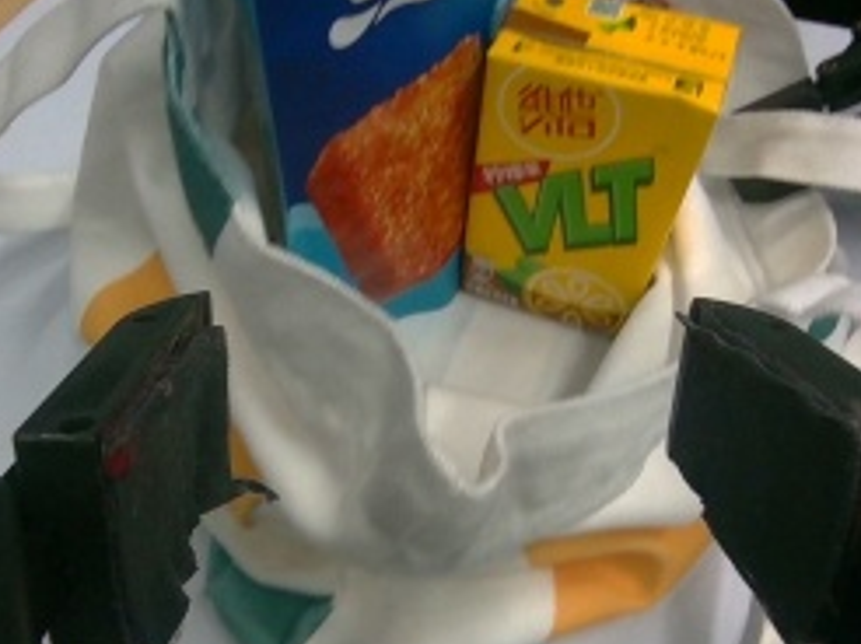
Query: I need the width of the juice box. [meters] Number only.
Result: 0.061
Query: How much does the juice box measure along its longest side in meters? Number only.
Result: 0.108
